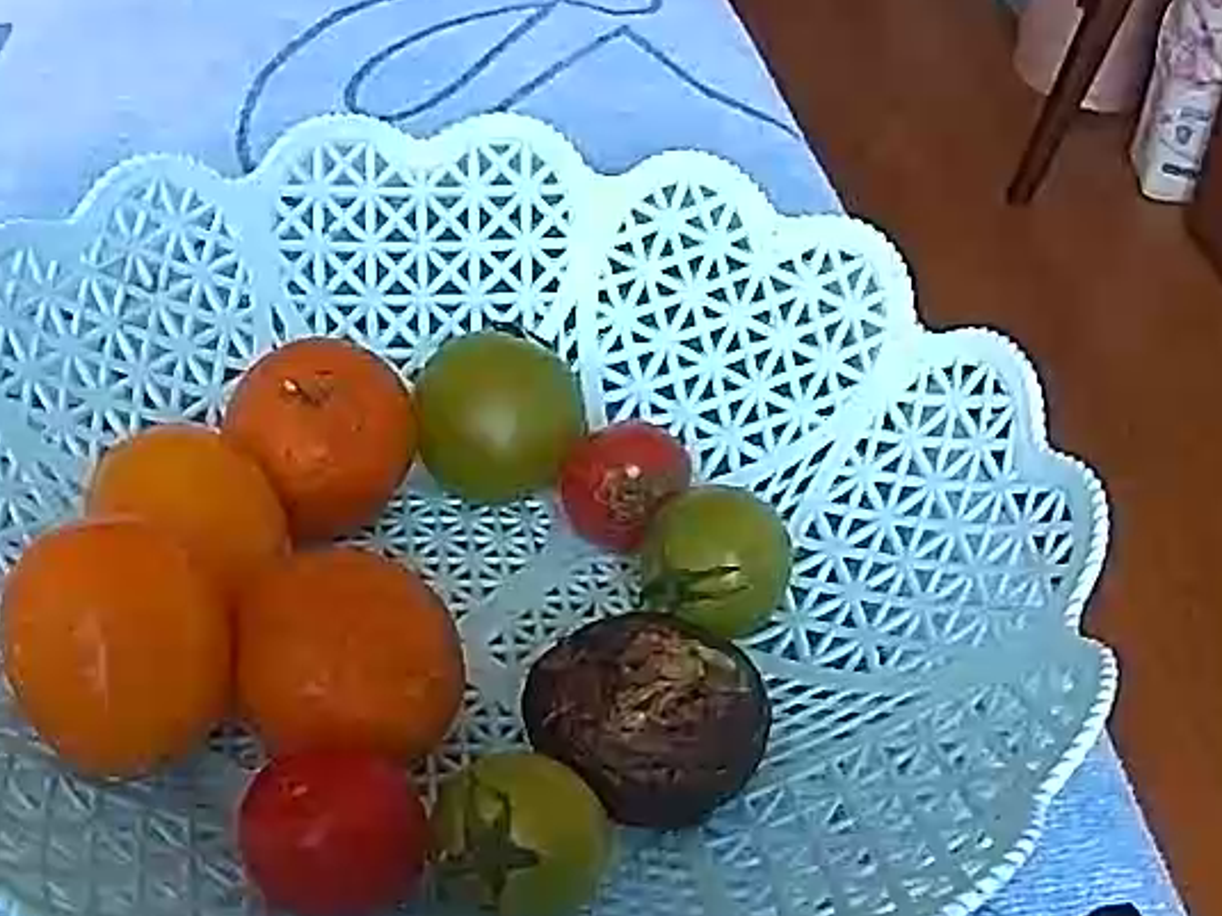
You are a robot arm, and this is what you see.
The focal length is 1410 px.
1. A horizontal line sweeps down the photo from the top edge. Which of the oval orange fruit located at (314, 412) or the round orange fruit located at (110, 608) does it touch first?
the oval orange fruit
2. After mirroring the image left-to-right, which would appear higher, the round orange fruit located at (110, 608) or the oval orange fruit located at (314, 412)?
the oval orange fruit
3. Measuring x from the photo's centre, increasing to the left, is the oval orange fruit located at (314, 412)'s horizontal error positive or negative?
positive
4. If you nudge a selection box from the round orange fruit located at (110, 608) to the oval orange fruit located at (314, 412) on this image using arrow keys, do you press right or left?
right
